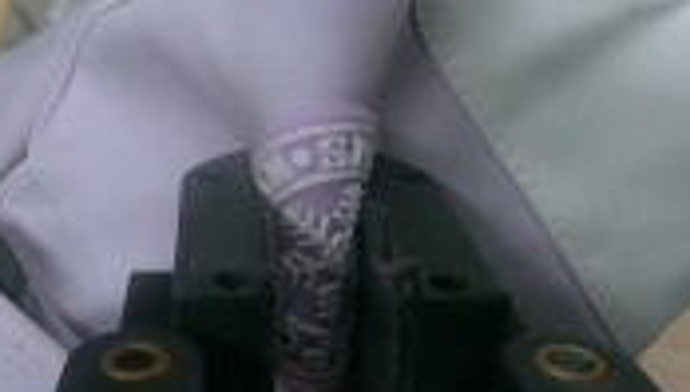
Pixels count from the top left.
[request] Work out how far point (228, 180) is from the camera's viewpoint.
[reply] 98 mm.
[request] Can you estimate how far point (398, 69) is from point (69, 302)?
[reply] 73 mm.
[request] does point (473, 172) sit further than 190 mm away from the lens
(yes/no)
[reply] No.
